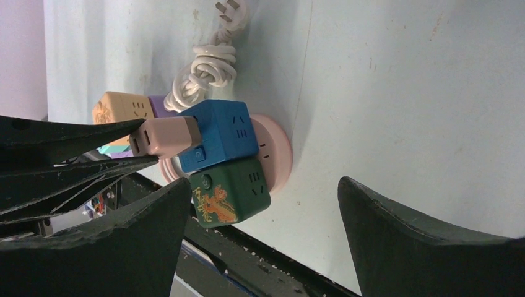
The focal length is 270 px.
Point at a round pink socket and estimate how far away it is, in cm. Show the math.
Pixel: (274, 156)
Endpoints: (268, 117), (280, 189)
Size in the image = √((280 − 268)² + (189 − 117)²) = 73 px
Physical size ≈ 8.3 cm
Distance = focal length × physical size / size in the image = 270 × 8.3 / 73 = 30.7 cm
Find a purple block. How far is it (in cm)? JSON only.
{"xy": [155, 106], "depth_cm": 37.9}
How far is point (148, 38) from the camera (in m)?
0.413
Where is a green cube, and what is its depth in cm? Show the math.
Pixel: (228, 185)
Endpoints: (222, 162), (237, 222)
Size in the image = √((237 − 222)² + (222 − 162)²) = 62 px
Physical size ≈ 5.5 cm
Distance = focal length × physical size / size in the image = 270 × 5.5 / 62 = 24.0 cm
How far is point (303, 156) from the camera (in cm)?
29.5
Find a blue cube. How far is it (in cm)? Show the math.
Pixel: (221, 116)
Endpoints: (204, 100), (221, 162)
Size in the image = √((221 − 204)² + (162 − 100)²) = 64 px
Physical size ≈ 5.8 cm
Distance = focal length × physical size / size in the image = 270 × 5.8 / 64 = 24.5 cm
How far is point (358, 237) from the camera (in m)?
0.115
